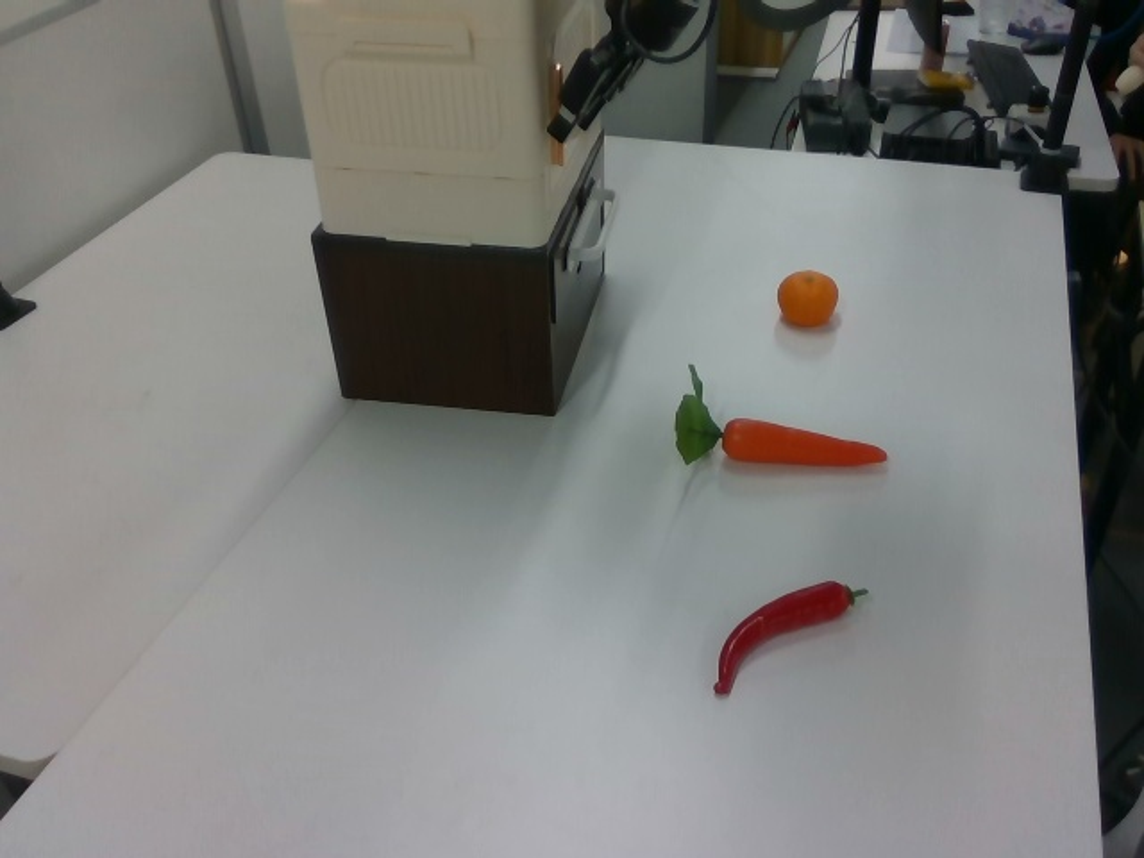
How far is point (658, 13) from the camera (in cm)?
97.3
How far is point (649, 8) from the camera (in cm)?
97.0
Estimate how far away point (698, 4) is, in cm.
96.7
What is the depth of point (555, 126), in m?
1.059
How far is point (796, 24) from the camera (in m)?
0.859
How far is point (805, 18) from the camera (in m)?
0.852
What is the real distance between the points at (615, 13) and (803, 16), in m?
0.205
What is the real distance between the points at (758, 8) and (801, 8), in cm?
3.4
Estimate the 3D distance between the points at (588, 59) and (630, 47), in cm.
4.9
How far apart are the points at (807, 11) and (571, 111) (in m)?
0.271
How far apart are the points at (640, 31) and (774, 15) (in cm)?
16.7
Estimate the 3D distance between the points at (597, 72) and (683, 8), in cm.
9.9
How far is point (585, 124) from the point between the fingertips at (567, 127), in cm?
2.9
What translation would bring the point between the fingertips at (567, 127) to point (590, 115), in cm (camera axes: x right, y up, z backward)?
2.4, 1.6, -1.3
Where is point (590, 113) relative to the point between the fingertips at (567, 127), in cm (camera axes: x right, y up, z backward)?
2.4, 1.8, -1.3
